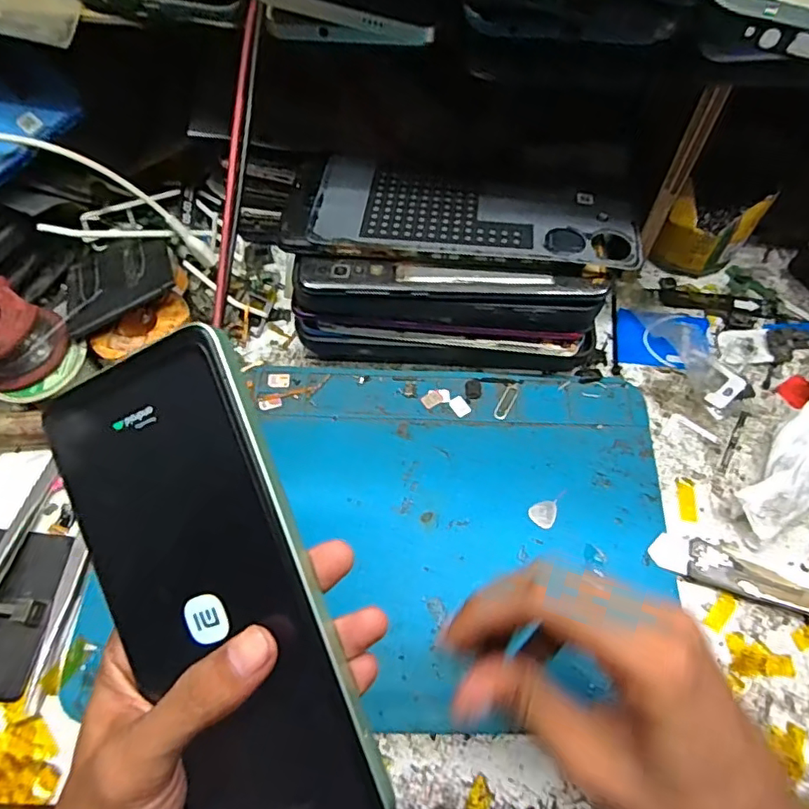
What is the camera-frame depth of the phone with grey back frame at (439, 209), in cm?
28.6
